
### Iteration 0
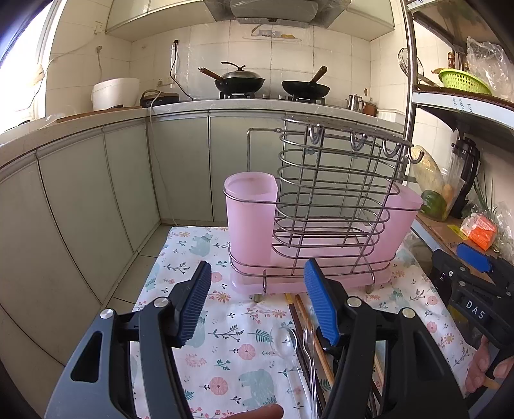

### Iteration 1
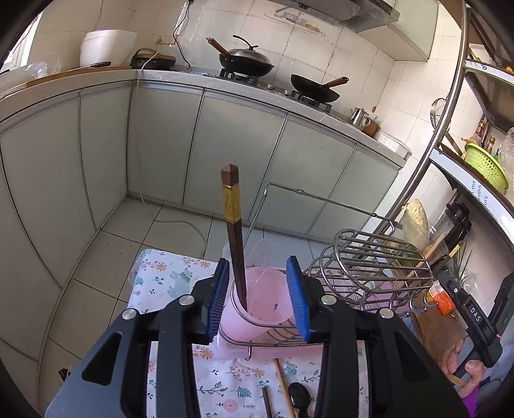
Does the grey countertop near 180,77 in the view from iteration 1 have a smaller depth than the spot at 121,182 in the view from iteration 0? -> Yes
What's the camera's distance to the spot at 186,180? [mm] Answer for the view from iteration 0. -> 1092
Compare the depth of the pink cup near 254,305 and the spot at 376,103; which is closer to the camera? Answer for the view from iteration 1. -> pink cup near 254,305
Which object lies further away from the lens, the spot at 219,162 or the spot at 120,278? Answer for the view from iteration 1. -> spot at 219,162
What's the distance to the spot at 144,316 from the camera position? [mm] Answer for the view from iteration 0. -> 61
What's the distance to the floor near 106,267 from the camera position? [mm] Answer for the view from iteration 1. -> 688
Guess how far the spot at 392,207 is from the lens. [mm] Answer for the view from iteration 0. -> 224
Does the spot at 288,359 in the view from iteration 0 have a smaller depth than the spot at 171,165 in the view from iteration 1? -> Yes
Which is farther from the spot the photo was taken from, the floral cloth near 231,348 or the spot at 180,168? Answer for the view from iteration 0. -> spot at 180,168
